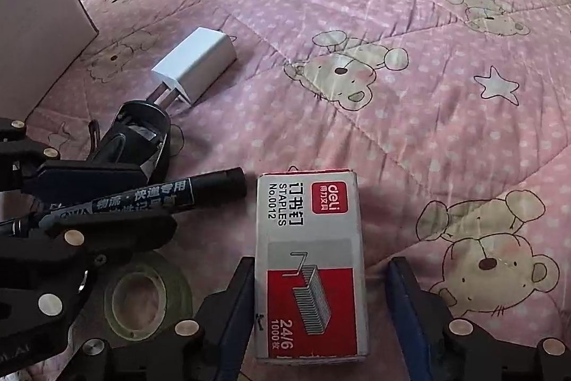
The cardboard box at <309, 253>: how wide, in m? 0.037 m or so.
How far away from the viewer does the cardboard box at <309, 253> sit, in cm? Its depth is about 11.0 cm.
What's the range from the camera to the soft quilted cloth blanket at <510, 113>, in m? The camera is 0.153 m from the soft quilted cloth blanket at <510, 113>.
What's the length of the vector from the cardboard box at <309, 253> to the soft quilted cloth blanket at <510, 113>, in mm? About 129 mm apart.
